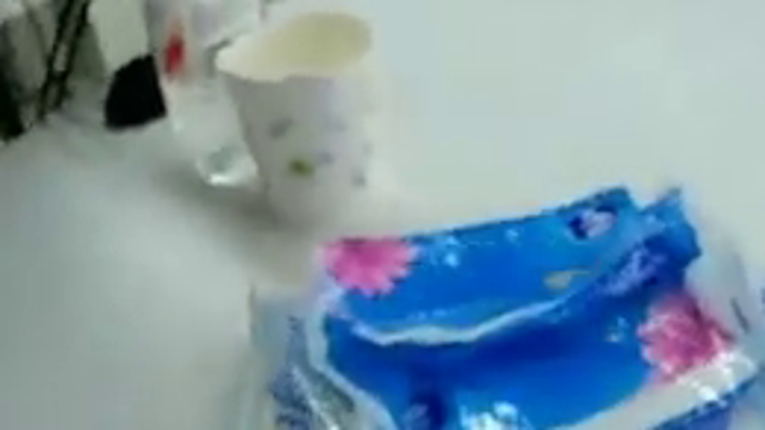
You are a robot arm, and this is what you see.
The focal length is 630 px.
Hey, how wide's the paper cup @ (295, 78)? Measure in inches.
2.1
